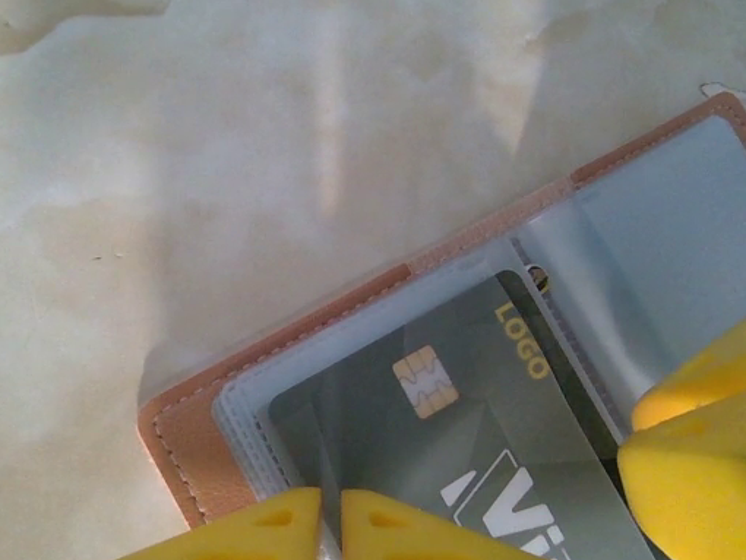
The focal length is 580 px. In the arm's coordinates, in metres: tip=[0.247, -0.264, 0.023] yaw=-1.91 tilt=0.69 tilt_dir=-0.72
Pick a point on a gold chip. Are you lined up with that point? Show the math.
Gold chip: at (422, 380)
Going straight down, the gripper lands at: (313, 507)
Offset right in the picture ≈ 0.016 m
Offset up in the picture ≈ 0.023 m
Picture right, in the arm's axes = (cos(yaw), sin(yaw)) = (cos(-1.91), sin(-1.91)) = (-0.333, -0.943)
Picture up, in the arm's axes = (-sin(yaw), cos(yaw)) = (0.943, -0.333)
Move = offset right × picture right + offset up × picture up = 0.016 × (-0.333, -0.943) + 0.023 × (0.943, -0.333) = (0.016, -0.023) m
Goal = tip + move = (0.247, -0.264) + (0.016, -0.023) = (0.263, -0.287) m
Distance to move = √(0.016² + (-0.023)²) = 0.028 m
Lined up (within 0.02 m)? 0.028 ≥ 0.02, so no
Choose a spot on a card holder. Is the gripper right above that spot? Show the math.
Card holder: at (198, 443)
Going straight down, the gripper lands at: (313, 507)
Offset right in the picture ≈ -0.022 m
Offset up in the picture ≈ 0.011 m
Picture right, in the arm's axes = (cos(yaw), sin(yaw)) = (cos(-1.91), sin(-1.91)) = (-0.333, -0.943)
Picture up, in the arm's axes = (-sin(yaw), cos(yaw)) = (0.943, -0.333)
Move = offset right × picture right + offset up × picture up = -0.022 × (-0.333, -0.943) + 0.011 × (0.943, -0.333) = (0.018, 0.017) m
Goal = tip + move = (0.247, -0.264) + (0.018, 0.017) = (0.265, -0.247) m
Distance to move = √(0.018² + 0.017²) = 0.025 m
Lined up (within 0.02 m)? 0.025 ≥ 0.02, so no
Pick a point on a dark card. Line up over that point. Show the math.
Dark card: at (454, 407)
Going straight down, the gripper lands at: (313, 507)
Offset right in the picture ≈ 0.021 m
Offset up in the picture ≈ 0.018 m
Picture right, in the arm's axes = (cos(yaw), sin(yaw)) = (cos(-1.91), sin(-1.91)) = (-0.333, -0.943)
Picture up, in the arm's axes = (-sin(yaw), cos(yaw)) = (0.943, -0.333)
Move = offset right × picture right + offset up × picture up = 0.021 × (-0.333, -0.943) + 0.018 × (0.943, -0.333) = (0.010, -0.026) m
Goal = tip + move = (0.247, -0.264) + (0.010, -0.026) = (0.257, -0.290) m
Distance to move = √(0.010² + (-0.026)²) = 0.028 m
Lined up before the move (within 0.02 m)? 0.028 ≥ 0.02, so no
